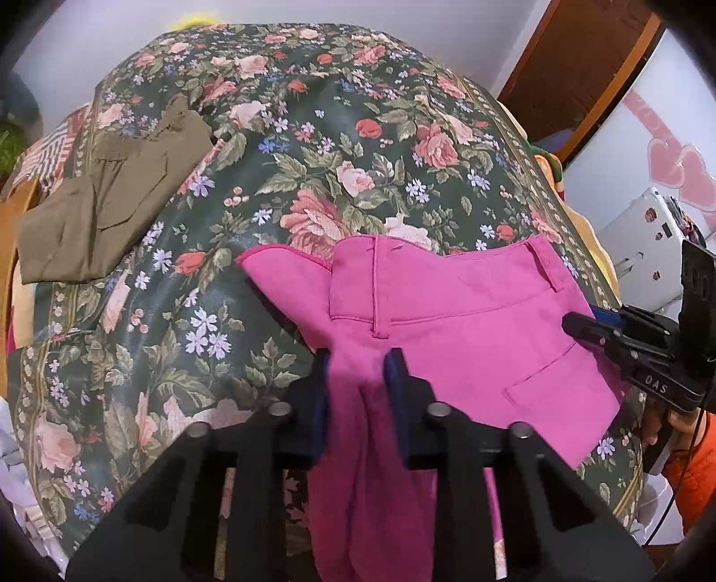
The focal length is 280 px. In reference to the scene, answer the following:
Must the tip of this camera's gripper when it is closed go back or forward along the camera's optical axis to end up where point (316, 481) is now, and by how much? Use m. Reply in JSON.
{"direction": "back", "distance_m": 0.040}

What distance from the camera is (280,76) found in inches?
12.73

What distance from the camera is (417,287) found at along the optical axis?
148 millimetres

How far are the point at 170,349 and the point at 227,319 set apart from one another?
37mm

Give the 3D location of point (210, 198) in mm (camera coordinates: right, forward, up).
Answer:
(-106, 167, 64)

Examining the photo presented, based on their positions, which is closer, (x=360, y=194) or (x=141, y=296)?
(x=141, y=296)

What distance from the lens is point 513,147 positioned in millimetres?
312

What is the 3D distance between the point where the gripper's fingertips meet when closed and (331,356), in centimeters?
2.0

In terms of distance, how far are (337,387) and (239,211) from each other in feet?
0.429

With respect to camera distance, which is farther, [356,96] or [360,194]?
[356,96]

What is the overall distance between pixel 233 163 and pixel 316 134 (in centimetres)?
8.0

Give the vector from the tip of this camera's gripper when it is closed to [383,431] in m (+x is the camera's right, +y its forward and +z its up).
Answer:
(0.010, -0.029, -0.024)

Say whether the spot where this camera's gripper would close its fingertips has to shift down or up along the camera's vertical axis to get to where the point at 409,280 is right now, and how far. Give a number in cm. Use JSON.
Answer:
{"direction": "up", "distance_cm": 3.9}

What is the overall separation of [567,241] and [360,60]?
1.378ft

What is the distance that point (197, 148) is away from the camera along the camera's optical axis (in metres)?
0.198

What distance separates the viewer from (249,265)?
5.17 inches

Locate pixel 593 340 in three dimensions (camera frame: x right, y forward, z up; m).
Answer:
(0.174, 0.146, -0.039)

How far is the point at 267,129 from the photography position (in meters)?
0.195

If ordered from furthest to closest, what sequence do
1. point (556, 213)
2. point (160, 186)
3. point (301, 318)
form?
point (556, 213) → point (160, 186) → point (301, 318)

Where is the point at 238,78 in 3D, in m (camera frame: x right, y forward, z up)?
(-0.193, 0.310, 0.335)

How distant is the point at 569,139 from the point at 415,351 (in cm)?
143.1

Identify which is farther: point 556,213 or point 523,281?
point 556,213

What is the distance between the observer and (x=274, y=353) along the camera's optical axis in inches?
5.21

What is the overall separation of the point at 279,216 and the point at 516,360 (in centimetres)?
17.5

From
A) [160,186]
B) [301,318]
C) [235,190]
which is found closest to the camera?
[301,318]

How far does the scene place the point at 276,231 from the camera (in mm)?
164

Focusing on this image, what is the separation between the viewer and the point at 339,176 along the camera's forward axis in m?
0.207
